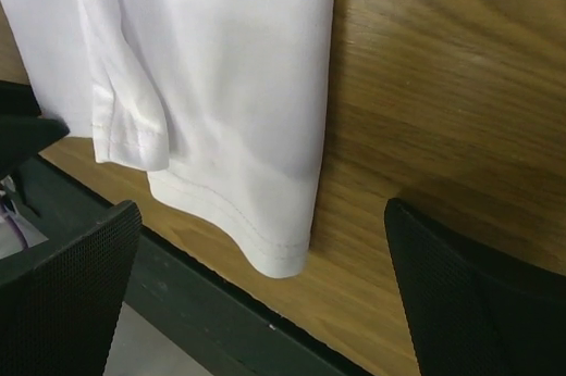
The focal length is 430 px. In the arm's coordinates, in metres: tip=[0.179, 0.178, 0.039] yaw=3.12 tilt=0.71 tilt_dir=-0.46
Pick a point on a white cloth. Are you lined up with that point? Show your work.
White cloth: pixel (169, 10)
Spot straight below the gripper: (285, 186)
Offset right in the image ≈ -0.059 m
Offset up in the image ≈ 0.054 m
Image right, in the arm's axes = (cos(yaw), sin(yaw)) = (cos(3.12), sin(3.12)) = (-1.000, 0.022)
Image up, in the arm's axes = (-sin(yaw), cos(yaw)) = (-0.022, -1.000)
Move = offset right × image right + offset up × image up = -0.059 × (-1.000, 0.022) + 0.054 × (-0.022, -1.000) = (0.058, -0.055) m
Target = tip + move = (0.179, 0.178) + (0.058, -0.055) = (0.237, 0.123) m
Distance to move = √(0.058² + (-0.055)²) = 0.080 m
Lined up (within 0.02 m)? 0.080 ≥ 0.02, so no
